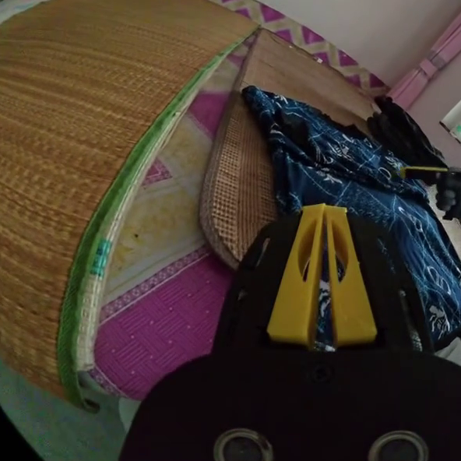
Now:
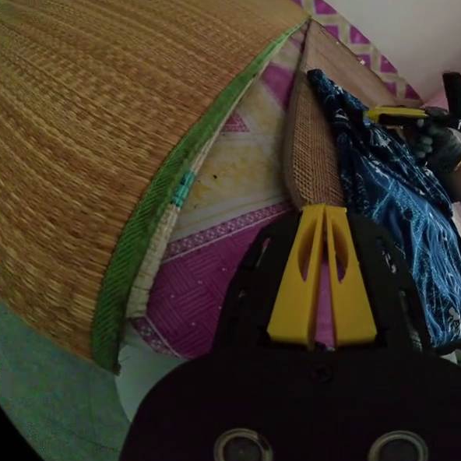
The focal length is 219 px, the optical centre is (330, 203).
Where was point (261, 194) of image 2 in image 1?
[181, 243]
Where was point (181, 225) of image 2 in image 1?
[110, 289]
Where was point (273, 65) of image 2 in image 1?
[204, 93]
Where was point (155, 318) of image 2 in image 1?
[103, 368]
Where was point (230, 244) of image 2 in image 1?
[154, 298]
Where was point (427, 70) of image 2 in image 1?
[388, 56]
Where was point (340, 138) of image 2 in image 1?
[276, 155]
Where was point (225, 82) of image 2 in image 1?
[139, 135]
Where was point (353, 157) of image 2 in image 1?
[289, 174]
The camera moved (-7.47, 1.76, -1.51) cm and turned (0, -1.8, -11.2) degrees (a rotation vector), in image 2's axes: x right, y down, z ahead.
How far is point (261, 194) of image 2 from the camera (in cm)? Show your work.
Match in image 1: (181, 243)
Lens distortion: too large to triangulate
Depth by eye ~ 20.1 cm
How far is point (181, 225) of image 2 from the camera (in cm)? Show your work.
Match in image 1: (110, 289)
Lens distortion: too large to triangulate
Depth by eye ~ 13.2 cm
